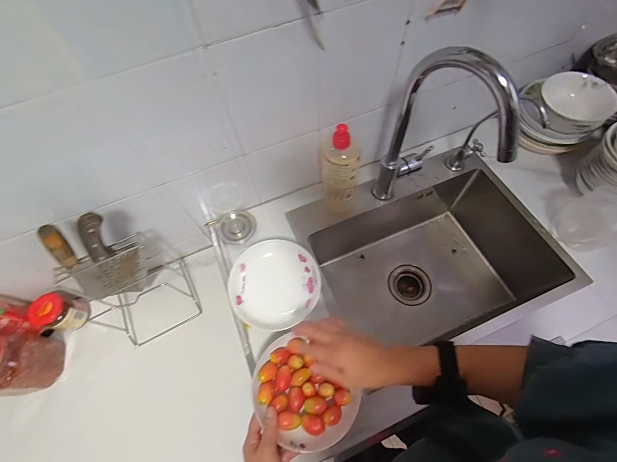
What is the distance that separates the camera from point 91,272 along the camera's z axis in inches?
21.82

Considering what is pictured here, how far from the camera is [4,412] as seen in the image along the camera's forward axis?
617 mm

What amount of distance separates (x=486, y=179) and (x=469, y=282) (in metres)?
0.297

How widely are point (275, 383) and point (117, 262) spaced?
0.368 m

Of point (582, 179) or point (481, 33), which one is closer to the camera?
point (582, 179)

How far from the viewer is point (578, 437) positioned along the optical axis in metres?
0.273

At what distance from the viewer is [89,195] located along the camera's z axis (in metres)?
0.523

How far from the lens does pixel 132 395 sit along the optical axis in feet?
2.360

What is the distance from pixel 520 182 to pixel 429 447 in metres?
0.615

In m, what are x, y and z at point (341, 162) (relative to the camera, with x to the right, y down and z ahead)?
(0.059, -0.123, 0.533)

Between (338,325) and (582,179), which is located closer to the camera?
(338,325)

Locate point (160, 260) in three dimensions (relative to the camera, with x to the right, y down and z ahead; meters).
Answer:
(-0.323, 0.065, 0.646)

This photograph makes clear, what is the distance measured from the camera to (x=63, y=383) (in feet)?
2.159

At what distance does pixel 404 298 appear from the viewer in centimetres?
81.4

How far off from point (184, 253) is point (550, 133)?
91.9 cm

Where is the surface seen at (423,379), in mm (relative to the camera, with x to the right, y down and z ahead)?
(150, 193, 386)

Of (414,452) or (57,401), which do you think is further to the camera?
(57,401)

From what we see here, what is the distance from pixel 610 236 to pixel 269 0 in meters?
0.695

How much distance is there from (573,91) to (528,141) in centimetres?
13.9

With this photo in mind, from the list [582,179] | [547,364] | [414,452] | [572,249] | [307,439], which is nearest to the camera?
[547,364]

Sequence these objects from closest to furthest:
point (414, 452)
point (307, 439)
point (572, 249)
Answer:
point (414, 452), point (307, 439), point (572, 249)

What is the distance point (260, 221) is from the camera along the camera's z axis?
779 mm

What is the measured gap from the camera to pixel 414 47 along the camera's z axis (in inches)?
19.56
